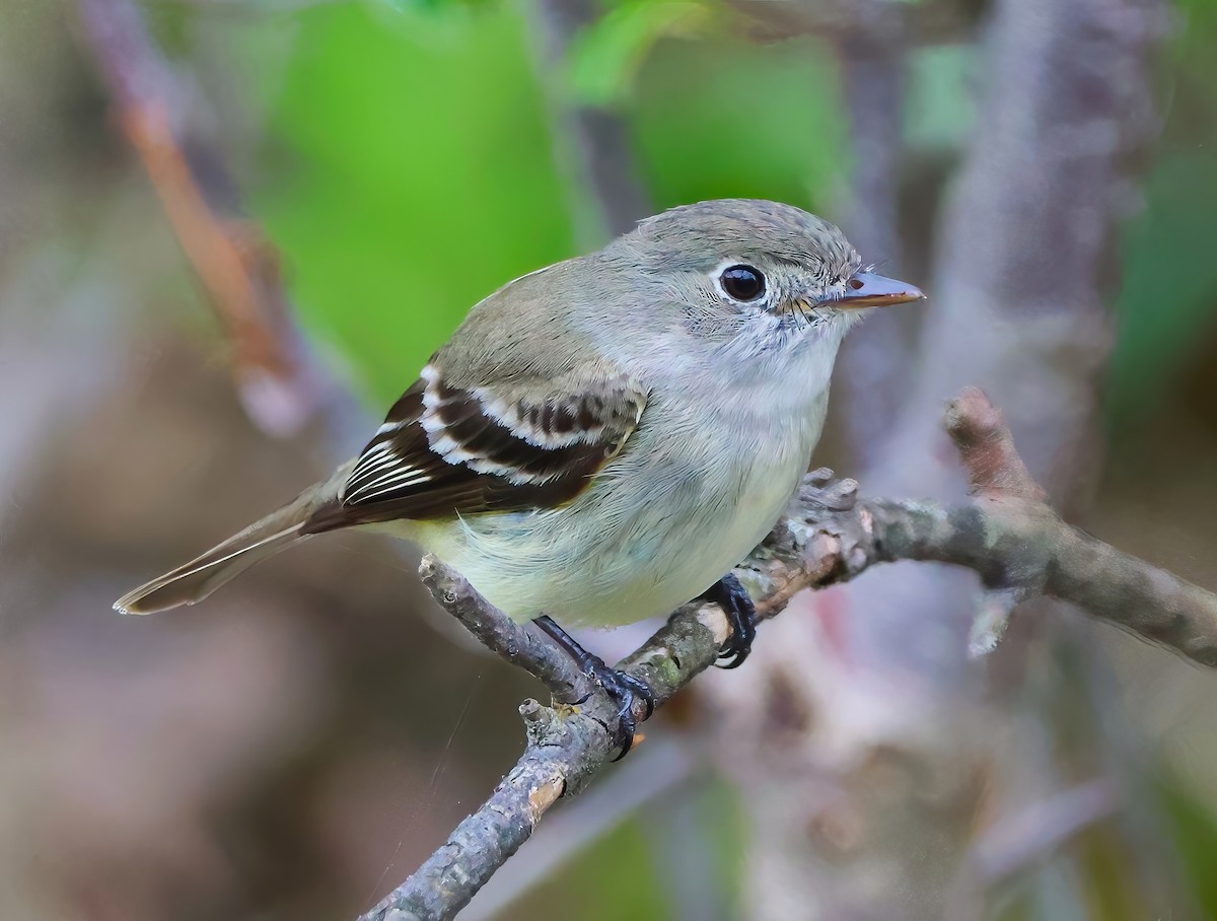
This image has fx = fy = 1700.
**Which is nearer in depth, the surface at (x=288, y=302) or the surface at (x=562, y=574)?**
the surface at (x=562, y=574)

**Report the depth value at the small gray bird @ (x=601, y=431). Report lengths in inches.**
10 inches.

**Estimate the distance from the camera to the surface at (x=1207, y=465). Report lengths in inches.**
I'd say 10 inches.

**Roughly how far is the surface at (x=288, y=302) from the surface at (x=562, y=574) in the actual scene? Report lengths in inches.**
Somewhere around 4 inches.

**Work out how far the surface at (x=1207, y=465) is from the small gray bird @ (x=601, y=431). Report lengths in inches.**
Around 3 inches.

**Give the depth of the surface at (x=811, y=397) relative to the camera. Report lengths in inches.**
Looks like 10 inches.

